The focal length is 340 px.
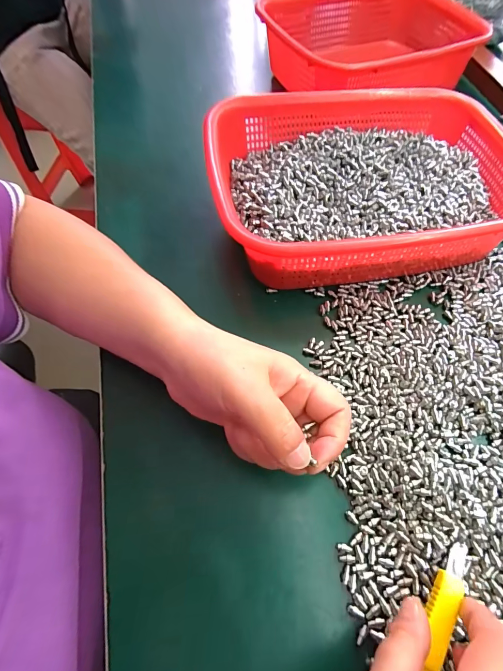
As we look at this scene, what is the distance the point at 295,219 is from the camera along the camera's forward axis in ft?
0.974

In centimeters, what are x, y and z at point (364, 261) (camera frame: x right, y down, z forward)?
(9.8, -6.1, 27.1)

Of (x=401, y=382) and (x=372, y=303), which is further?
(x=372, y=303)

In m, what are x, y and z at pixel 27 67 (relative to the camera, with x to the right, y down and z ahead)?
(-0.463, -0.577, 0.855)

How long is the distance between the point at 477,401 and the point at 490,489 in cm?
6.3

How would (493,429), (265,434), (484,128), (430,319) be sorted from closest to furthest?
(265,434), (493,429), (430,319), (484,128)

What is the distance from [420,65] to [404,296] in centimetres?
32.2

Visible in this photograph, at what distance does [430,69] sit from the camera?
41.1 cm

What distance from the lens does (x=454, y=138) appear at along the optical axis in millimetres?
350

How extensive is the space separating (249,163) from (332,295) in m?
0.162

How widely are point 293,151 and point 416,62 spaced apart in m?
0.220

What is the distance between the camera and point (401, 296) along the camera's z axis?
295mm

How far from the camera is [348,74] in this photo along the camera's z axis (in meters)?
0.385

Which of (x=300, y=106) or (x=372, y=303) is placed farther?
(x=300, y=106)

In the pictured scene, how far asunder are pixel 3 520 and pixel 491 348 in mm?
358

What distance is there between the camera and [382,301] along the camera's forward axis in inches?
11.55

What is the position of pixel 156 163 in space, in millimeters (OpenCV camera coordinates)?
(-95, -188, 406)

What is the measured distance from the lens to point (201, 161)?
404 millimetres

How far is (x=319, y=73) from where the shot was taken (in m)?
0.398

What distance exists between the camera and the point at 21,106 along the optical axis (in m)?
0.914

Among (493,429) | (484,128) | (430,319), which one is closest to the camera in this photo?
(493,429)

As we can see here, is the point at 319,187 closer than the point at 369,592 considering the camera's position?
No

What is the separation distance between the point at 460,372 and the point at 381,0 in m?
0.593
